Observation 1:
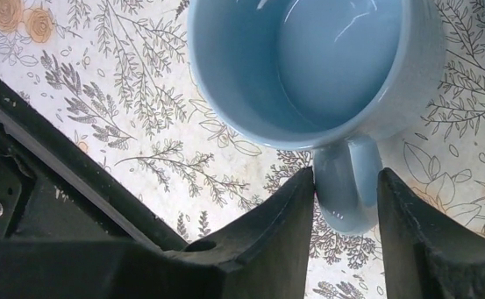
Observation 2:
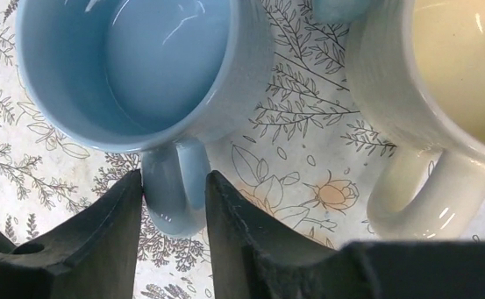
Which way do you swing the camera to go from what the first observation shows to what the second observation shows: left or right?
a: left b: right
b
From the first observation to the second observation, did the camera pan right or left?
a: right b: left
a
